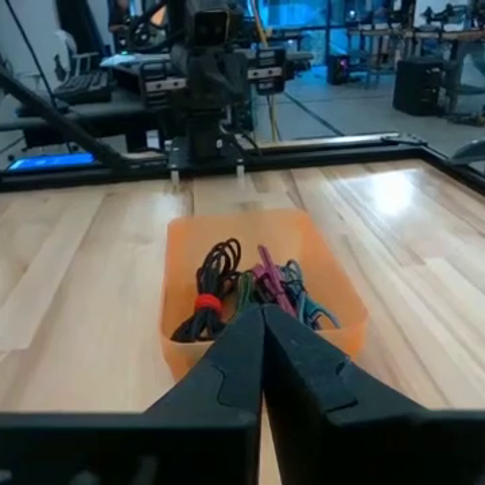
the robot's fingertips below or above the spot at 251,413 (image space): above
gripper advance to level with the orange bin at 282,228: 29.9cm
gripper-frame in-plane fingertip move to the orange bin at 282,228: 4.6cm to the right / 7.4cm down
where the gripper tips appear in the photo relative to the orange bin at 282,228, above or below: below
